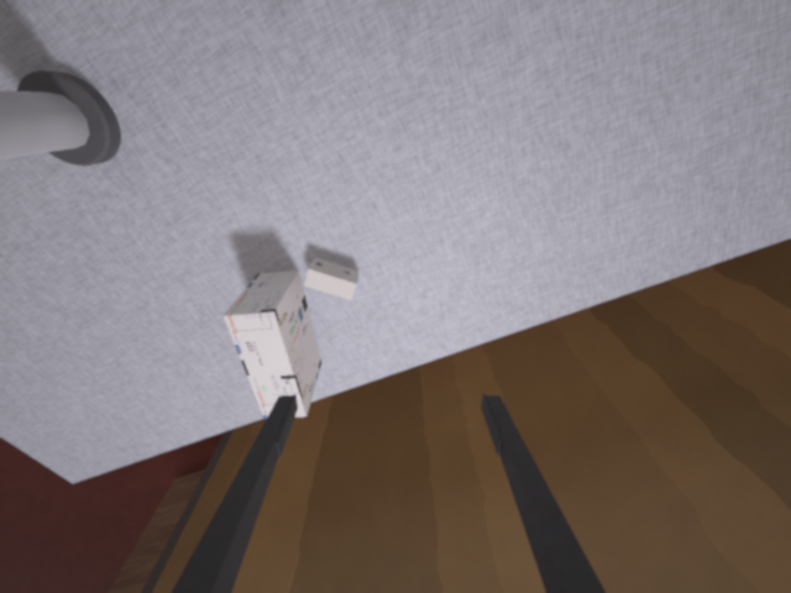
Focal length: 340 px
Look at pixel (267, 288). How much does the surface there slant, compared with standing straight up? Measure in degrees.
0
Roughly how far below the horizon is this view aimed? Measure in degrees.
61
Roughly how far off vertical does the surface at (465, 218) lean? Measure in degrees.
90
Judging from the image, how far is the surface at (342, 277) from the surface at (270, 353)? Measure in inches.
5.0
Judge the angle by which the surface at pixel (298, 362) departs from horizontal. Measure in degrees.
90
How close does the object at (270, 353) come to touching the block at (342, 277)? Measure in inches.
0.6
